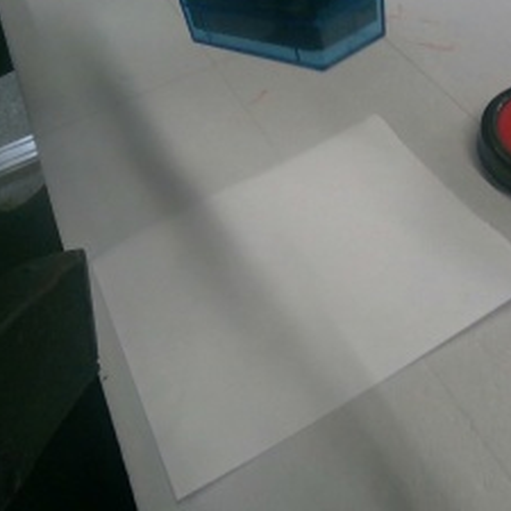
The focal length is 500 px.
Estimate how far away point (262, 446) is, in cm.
16.4
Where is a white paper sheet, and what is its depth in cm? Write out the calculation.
Pixel: (282, 294)
Endpoints: (134, 380), (454, 198)
Size in pixels = sqrt((454 - 134)**2 + (380 - 198)**2) = 368 px
Physical size ~ 14.9 cm
Distance from the camera = focal length * physical size / size in pixels = 500 * 14.9 / 368 = 20.2 cm
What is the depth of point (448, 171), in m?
0.221
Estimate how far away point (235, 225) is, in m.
0.216
